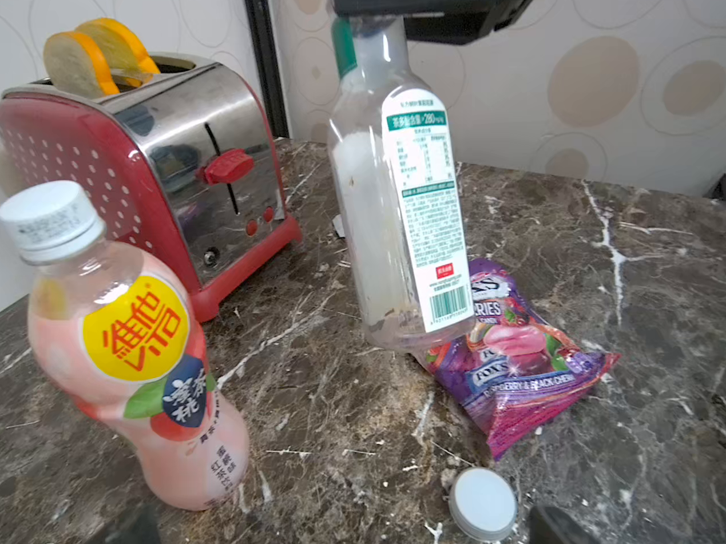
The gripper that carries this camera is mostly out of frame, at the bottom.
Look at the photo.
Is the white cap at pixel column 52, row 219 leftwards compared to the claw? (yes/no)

Yes

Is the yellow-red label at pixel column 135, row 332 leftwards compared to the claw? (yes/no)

Yes

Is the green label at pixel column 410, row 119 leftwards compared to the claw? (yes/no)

No

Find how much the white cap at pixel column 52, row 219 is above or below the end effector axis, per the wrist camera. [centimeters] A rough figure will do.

Move 5 cm up.

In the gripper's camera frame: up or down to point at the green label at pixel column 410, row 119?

It has to go up to point at the green label at pixel column 410, row 119.

